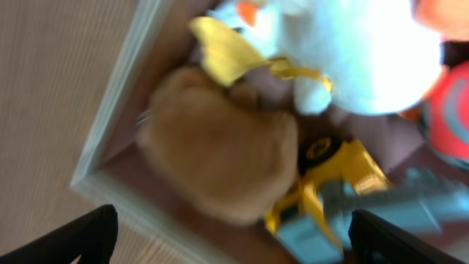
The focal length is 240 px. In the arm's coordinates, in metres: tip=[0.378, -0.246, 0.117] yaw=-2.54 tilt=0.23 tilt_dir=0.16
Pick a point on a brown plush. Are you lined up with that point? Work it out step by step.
Brown plush: pixel (218, 145)
Spot straight below the gripper: (250, 166)
Offset right in the image ≈ -0.017 m
Offset up in the image ≈ 0.012 m
Image right, in the arm's axes = (cos(yaw), sin(yaw)) = (cos(-2.54), sin(-2.54)) = (-0.824, -0.566)
Image up, in the arm's axes = (-sin(yaw), cos(yaw)) = (0.566, -0.824)
Move = offset right × image right + offset up × image up = -0.017 × (-0.824, -0.566) + 0.012 × (0.566, -0.824) = (0.021, 0.000) m
New position = tip + move = (0.378, -0.246) + (0.021, 0.000) = (0.399, -0.246) m
Distance to move = √(0.021² + 0.000²) = 0.021 m
Lined up (within 0.02 m)? 0.021 ≥ 0.02, so no
